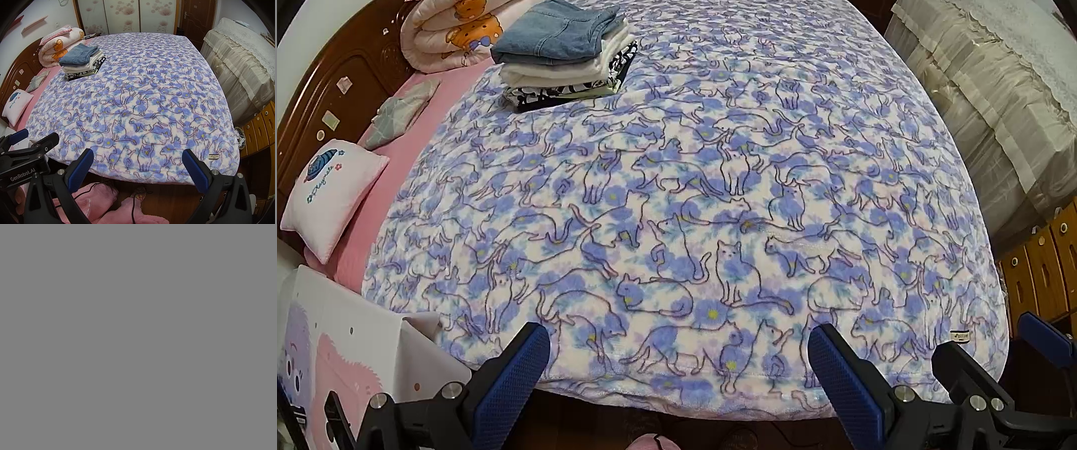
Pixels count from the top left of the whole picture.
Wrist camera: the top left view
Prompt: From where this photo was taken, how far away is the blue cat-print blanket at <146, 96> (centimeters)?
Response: 54.7 cm

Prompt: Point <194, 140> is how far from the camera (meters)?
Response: 0.410 m

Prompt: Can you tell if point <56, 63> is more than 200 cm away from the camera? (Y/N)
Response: N

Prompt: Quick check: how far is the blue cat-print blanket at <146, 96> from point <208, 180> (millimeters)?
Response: 513 mm

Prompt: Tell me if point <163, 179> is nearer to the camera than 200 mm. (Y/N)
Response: N

